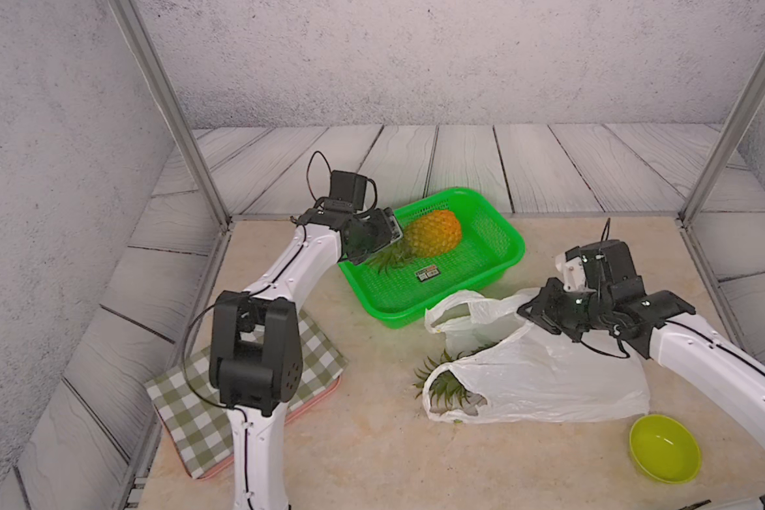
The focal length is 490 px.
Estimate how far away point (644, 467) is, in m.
0.797
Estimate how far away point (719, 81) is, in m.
0.995
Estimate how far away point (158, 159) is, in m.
1.010
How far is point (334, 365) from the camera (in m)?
0.955
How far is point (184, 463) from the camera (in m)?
0.839
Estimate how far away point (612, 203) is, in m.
1.260
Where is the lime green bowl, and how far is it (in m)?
(664, 449), 0.854 m
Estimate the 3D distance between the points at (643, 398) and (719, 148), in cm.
60.8
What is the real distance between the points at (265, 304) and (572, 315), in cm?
43.1
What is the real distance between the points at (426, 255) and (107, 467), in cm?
70.3
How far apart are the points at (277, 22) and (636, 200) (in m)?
0.920
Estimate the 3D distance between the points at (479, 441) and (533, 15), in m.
0.781
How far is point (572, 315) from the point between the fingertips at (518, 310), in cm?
13.2
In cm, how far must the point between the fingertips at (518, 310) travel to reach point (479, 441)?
24.7
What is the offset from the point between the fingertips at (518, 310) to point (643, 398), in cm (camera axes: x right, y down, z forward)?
22.5, 15.8, 2.4
